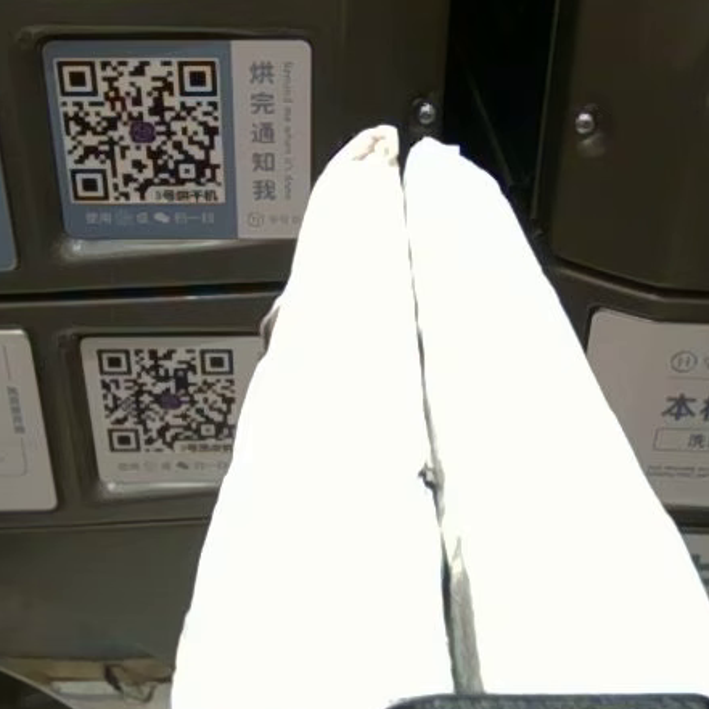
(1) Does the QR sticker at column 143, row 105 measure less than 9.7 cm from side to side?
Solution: Yes
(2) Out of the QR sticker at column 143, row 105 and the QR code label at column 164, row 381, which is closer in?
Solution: The QR sticker
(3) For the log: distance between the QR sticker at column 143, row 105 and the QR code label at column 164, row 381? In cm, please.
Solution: 13.5 cm
